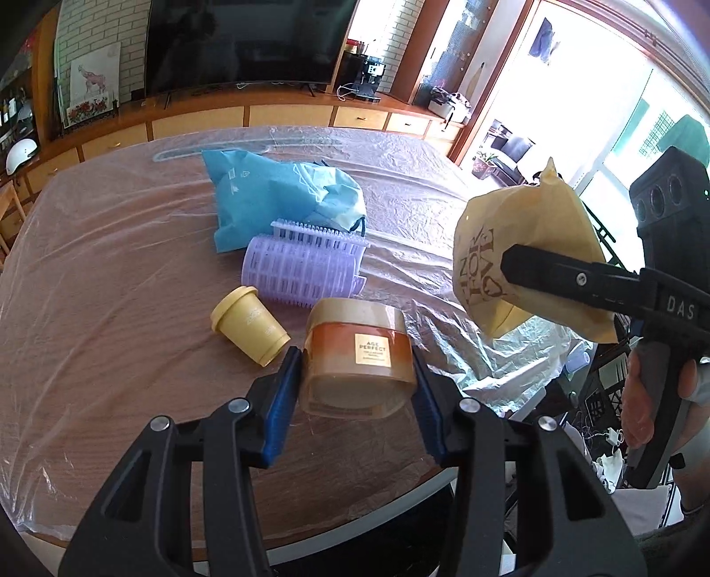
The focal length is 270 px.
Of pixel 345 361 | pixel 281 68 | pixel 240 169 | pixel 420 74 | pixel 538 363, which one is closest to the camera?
pixel 345 361

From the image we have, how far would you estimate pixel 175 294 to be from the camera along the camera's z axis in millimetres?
166

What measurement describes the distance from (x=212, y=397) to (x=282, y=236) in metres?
0.11

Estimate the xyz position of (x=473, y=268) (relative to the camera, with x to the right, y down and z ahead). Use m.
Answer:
(0.070, -0.013, 0.144)

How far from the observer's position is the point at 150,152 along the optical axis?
0.26 meters

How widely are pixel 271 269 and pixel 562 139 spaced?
3294mm

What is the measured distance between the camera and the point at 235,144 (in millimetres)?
304

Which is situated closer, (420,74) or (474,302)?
(474,302)

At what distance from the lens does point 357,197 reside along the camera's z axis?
22.4 cm

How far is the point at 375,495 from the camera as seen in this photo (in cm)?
12.6

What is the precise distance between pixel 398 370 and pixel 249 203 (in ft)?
0.50

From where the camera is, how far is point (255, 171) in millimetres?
182

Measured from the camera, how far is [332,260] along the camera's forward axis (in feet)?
0.56

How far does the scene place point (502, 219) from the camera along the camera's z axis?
125 millimetres

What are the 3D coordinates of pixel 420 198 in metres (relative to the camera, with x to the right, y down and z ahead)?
(0.089, -0.119, 0.327)

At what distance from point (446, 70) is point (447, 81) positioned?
0.408 feet

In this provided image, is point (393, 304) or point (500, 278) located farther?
point (393, 304)

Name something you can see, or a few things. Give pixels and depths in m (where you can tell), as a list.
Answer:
- small yellow cup [249, 324]: 0.142 m
- blue pouch [275, 195]: 0.183 m
- purple ribbed roller [306, 266]: 0.167 m
- orange cream jar [360, 355]: 0.096 m
- TV cabinet [200, 120]: 1.123 m
- wooden table [98, 275]
